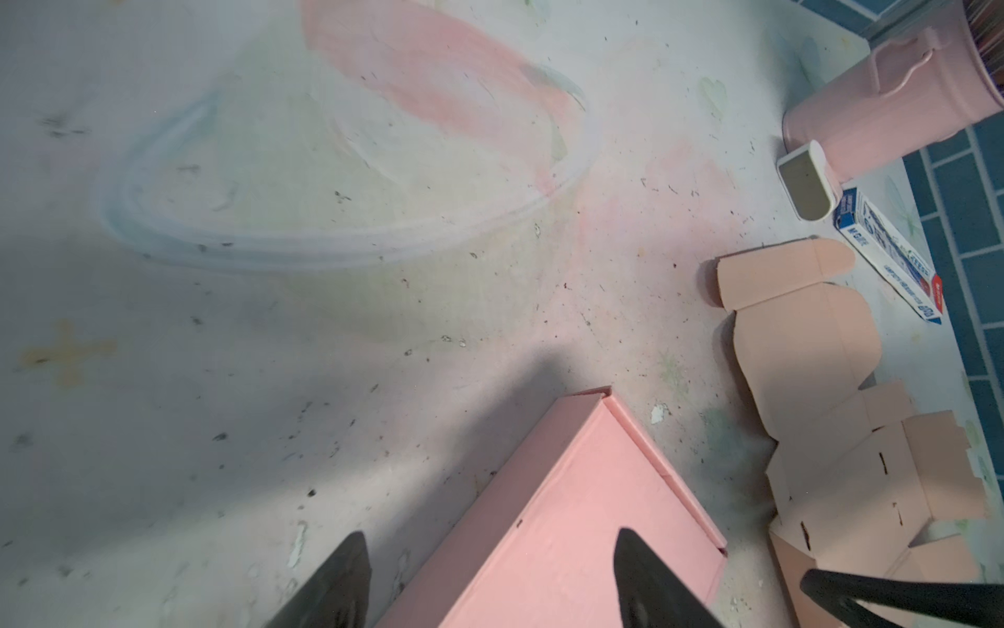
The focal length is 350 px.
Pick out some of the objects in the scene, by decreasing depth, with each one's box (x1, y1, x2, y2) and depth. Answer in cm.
1. toothpaste box: [834, 187, 944, 324], 37.1 cm
2. unfolded brown cardboard box: [718, 239, 985, 628], 30.9 cm

